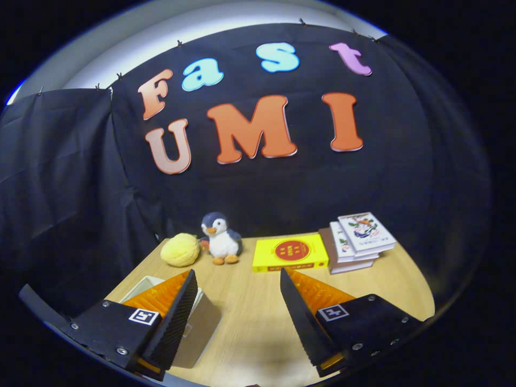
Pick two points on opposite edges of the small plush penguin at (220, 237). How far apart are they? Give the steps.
Real span ≈ 12.4 cm
Edge pixels: (208, 242), (238, 232)
Apparent span = √((238 - 208)² + (242 - 232)²) = 32 px
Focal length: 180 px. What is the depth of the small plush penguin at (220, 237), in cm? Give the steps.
Depth = focal length × real span / apparent span = 180 × 12.4 / 32 = 69.8 cm
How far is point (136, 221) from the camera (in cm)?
104.8
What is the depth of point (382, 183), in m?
0.595
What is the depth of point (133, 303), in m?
0.077
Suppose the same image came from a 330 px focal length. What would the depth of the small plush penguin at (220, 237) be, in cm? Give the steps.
Depth = focal length × real span / apparent span = 330 × 12.4 / 32 = 127.9 cm
